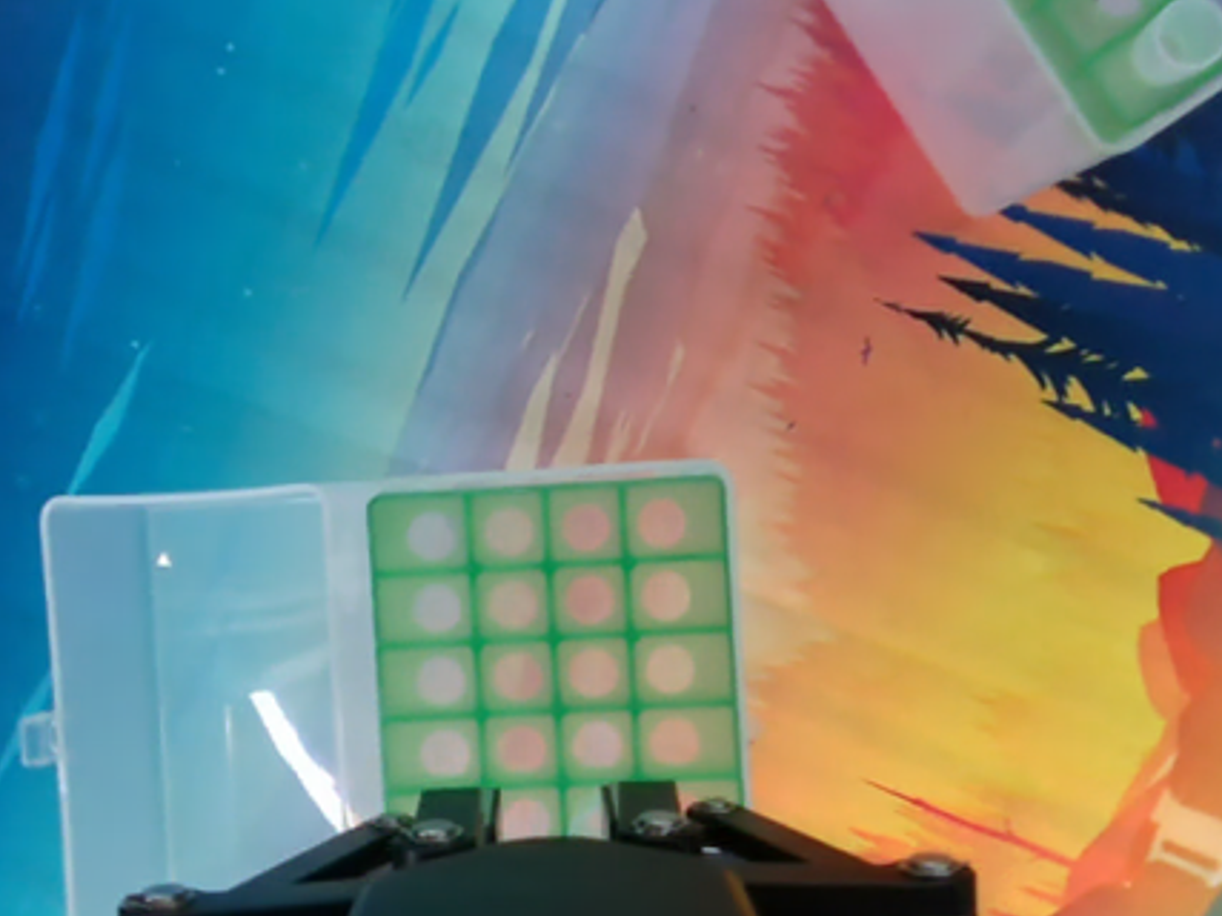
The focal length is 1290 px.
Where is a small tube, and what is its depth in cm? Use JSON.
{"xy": [1183, 44], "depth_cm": 27.4}
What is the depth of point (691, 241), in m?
0.43
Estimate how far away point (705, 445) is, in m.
0.43
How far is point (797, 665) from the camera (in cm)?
42.9
